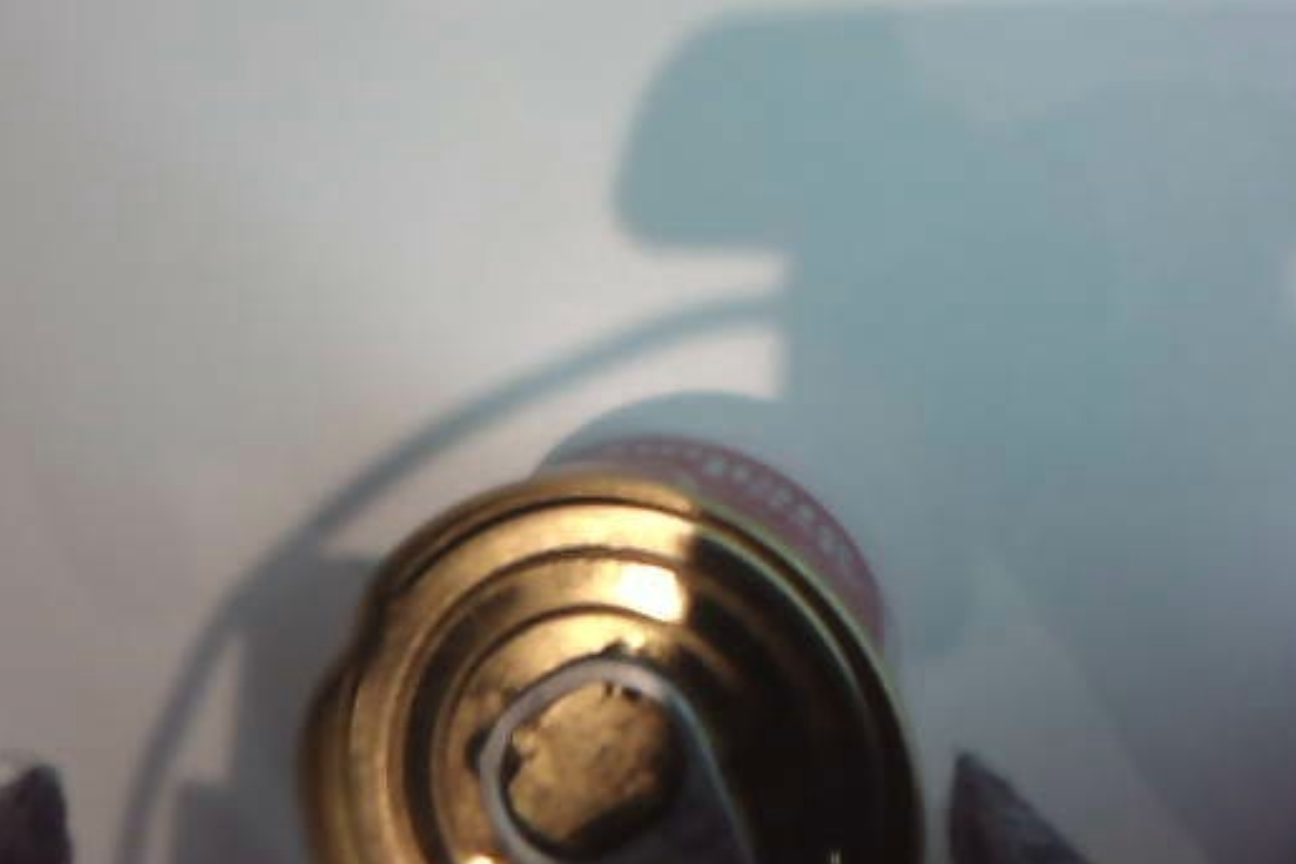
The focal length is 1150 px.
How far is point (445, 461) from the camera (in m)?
0.138
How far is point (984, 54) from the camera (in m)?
0.125
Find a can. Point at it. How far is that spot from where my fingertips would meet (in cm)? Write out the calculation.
Where the fingertips would meet: pixel (508, 767), depth ~ 9.6 cm
Can: pixel (610, 708), depth ~ 9.6 cm
Forward = object depth - fingertip depth = 9.6 - 9.6 = 0.0 cm
Right of the fingertips ~ 0.8 cm
Down from the fingertips ~ -0.5 cm
Total distance = sqrt(forward**2 + right**2 + down**2) = sqrt(0.0**2 + 0.8**2 + (-0.5)**2) = 0.9 cm
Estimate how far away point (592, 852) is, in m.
0.097
